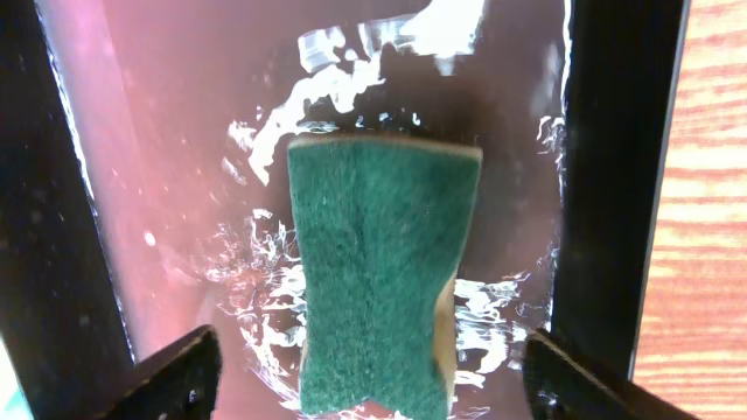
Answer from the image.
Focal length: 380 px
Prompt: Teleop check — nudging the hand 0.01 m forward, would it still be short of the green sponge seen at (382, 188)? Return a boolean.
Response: True

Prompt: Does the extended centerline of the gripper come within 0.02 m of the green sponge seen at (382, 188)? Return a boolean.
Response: False

